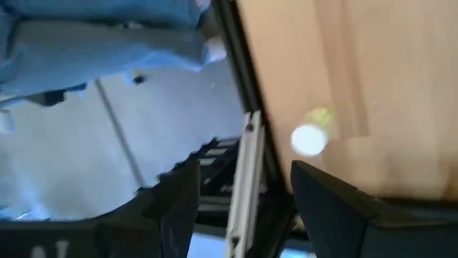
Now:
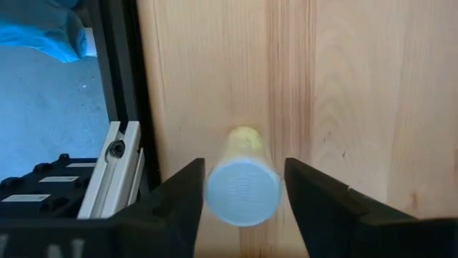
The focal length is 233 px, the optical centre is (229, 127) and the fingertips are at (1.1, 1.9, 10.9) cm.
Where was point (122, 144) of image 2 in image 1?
[252, 125]
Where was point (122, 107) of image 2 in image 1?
[247, 100]
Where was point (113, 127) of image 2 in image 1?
[246, 116]
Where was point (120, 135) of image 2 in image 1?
[251, 120]
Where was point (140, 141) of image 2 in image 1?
[261, 122]
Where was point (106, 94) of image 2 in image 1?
[238, 92]
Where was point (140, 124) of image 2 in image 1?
[260, 112]
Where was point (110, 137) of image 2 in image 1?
[246, 121]
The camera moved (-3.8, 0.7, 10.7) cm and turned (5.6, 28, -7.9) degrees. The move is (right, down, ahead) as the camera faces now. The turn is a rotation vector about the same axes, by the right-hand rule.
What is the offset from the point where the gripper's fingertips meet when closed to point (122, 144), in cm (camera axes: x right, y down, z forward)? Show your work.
Match in image 1: (252, 125)
Lens distortion: small, but the shift is too small to rely on once the turn is undone
Depth by eye ≈ 13.4 cm
Right of the camera = (x − centre x) × depth / focal length = (122 − 229) × 13.4 / 233 = -6.2 cm
Down from the camera = (y − centre y) × depth / focal length = (144 − 127) × 13.4 / 233 = 1.0 cm
Offset = (right, down, depth) − fingertips = (-6.2, 1.0, 13.4) − (1.1, 1.9, 10.9) = (-7.3, -0.9, 2.5) cm
Between the fingers? no
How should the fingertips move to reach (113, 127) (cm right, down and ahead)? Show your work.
Match in image 1: (246, 116)
Lens distortion: small, but the shift is too small to rely on once the turn is undone
Depth by eye ≈ 13.8 cm
Right of the camera = (x − centre x) × depth / focal length = (113 − 229) × 13.8 / 233 = -6.9 cm
Down from the camera = (y − centre y) × depth / focal length = (127 − 127) × 13.8 / 233 = 0.0 cm
Offset = (right, down, depth) − fingertips = (-6.9, 0.0, 13.8) − (1.1, 1.9, 10.9) = (-8.0, -1.9, 2.9) cm
Between the fingers? no
